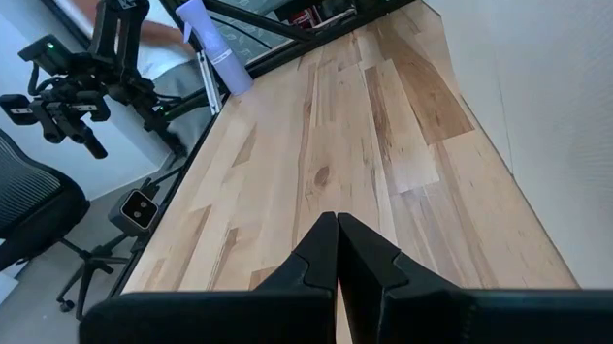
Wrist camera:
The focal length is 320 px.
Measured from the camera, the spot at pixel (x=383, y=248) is 0.077 m away.
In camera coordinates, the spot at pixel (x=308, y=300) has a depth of 0.035 m.
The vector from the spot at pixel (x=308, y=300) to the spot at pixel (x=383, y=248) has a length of 0.046 m.
